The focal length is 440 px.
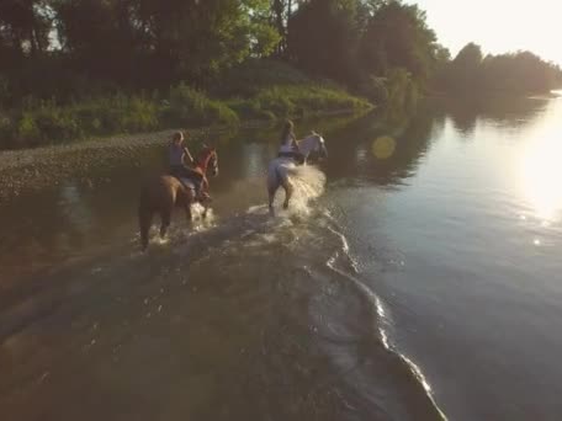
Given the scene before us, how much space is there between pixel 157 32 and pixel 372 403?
38443mm

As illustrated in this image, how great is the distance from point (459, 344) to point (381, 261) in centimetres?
295

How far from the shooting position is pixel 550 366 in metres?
5.58

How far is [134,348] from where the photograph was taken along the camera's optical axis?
606cm

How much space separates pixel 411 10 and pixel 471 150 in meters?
59.9

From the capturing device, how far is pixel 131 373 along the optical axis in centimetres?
556

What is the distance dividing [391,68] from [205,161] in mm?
62720

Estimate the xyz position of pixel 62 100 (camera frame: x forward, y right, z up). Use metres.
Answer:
(27.99, -13.46, 6.81)

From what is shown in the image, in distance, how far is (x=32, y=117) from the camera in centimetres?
2204

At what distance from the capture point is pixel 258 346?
6019 mm

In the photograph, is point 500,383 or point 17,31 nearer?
point 500,383

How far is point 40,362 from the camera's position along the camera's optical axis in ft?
19.0

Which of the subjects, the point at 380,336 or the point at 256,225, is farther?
the point at 256,225

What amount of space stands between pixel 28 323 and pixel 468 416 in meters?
6.10

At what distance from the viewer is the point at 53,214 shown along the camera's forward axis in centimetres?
1182

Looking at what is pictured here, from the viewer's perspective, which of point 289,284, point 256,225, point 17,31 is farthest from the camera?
point 17,31

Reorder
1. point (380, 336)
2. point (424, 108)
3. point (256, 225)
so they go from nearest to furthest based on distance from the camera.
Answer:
point (380, 336) → point (256, 225) → point (424, 108)

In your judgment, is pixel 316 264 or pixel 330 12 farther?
pixel 330 12

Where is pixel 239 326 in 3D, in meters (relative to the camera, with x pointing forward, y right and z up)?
(6.50, -0.60, -1.71)

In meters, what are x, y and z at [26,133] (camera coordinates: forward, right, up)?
(21.02, -11.71, 3.55)

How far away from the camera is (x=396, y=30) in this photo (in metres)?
69.2

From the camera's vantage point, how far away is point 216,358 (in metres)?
5.78

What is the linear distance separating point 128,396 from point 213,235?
5.25 m
